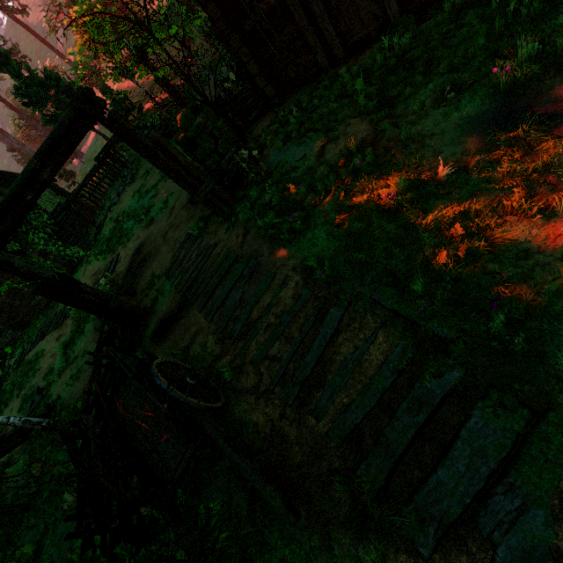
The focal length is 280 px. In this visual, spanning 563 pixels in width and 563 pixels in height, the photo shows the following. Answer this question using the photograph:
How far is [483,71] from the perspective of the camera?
12.9 feet

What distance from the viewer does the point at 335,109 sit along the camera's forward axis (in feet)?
20.0

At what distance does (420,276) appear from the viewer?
297 centimetres

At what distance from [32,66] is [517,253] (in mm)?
88254

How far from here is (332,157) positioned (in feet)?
17.7

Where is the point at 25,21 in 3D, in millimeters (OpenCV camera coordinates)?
(-54412, -55349, 59938)

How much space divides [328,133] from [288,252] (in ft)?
9.45

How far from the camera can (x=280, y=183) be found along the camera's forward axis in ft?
19.6

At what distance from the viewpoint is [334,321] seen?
3711 mm

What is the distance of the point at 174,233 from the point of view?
29.9 feet

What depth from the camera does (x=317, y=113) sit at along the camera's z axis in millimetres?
6664

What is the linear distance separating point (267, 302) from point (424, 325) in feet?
8.19

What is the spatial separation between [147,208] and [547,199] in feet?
42.8

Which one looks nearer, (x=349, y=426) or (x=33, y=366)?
(x=349, y=426)

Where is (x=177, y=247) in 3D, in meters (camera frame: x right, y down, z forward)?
(-3.12, -1.01, 8.43)

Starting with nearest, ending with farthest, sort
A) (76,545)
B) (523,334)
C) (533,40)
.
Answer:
(523,334)
(533,40)
(76,545)

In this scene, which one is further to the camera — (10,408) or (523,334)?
(10,408)

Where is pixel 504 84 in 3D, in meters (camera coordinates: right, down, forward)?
(2.78, -2.45, 3.51)

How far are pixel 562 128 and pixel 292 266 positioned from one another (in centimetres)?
360

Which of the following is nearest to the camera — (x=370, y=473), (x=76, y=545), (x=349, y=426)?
(x=370, y=473)

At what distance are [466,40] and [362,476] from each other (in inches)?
251

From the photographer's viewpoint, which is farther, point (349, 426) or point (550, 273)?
point (349, 426)

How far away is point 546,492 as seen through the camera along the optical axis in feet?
6.50
